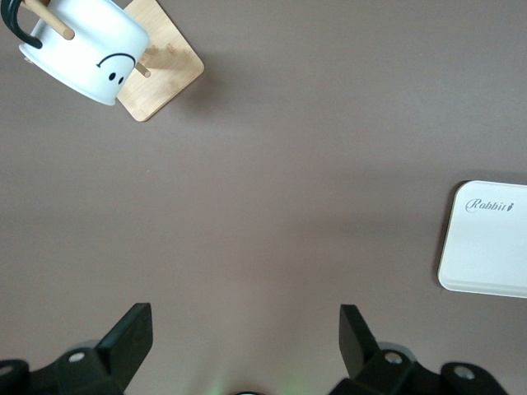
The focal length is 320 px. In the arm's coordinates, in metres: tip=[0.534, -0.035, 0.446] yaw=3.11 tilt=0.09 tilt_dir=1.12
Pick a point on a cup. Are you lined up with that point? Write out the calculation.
Cup: at (94, 63)
Going straight down, the gripper lands at: (269, 193)
Error right in the image ≈ -0.158 m
Error up in the image ≈ 0.171 m
Image right, in the arm's axes = (cos(yaw), sin(yaw)) = (cos(3.11), sin(3.11)) = (-1.000, 0.032)
Image up, in the arm's axes = (-sin(yaw), cos(yaw)) = (-0.032, -1.000)
Move = error right × image right + error up × image up = -0.158 × (-1.000, 0.032) + 0.171 × (-0.032, -1.000) = (0.153, -0.176) m
New position = tip + move = (0.534, -0.035) + (0.153, -0.176) = (0.687, -0.211) m
Distance to move = √(0.153² + (-0.176)²) = 0.233 m
Lined up (within 0.02 m)? 0.233 ≥ 0.02, so no
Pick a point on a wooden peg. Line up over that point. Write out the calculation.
Wooden peg: at (50, 16)
Going straight down, the gripper lands at: (269, 193)
Error right in the image ≈ -0.165 m
Error up in the image ≈ 0.196 m
Image right, in the arm's axes = (cos(yaw), sin(yaw)) = (cos(3.11), sin(3.11)) = (-1.000, 0.032)
Image up, in the arm's axes = (-sin(yaw), cos(yaw)) = (-0.032, -1.000)
Move = error right × image right + error up × image up = -0.165 × (-1.000, 0.032) + 0.196 × (-0.032, -1.000) = (0.159, -0.201) m
New position = tip + move = (0.534, -0.035) + (0.159, -0.201) = (0.693, -0.236) m
Distance to move = √(0.159² + (-0.201)²) = 0.256 m
Already lined up (within 0.02 m)? 0.256 ≥ 0.02, so no
